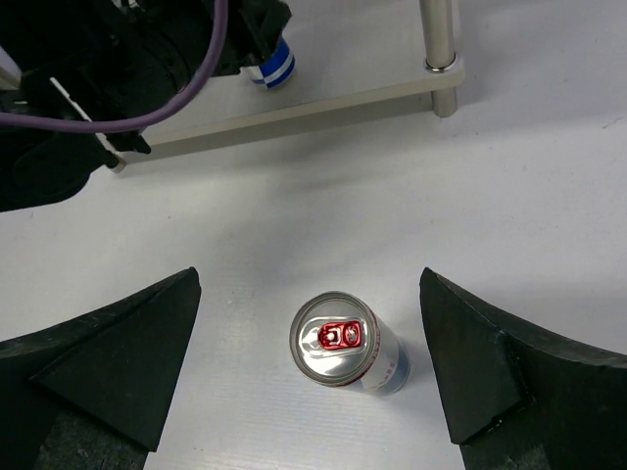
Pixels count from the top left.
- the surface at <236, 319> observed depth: 39cm
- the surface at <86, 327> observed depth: 9cm
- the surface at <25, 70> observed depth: 22cm
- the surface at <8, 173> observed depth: 23cm
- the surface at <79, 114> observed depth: 25cm
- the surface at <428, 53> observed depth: 34cm
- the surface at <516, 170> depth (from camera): 35cm
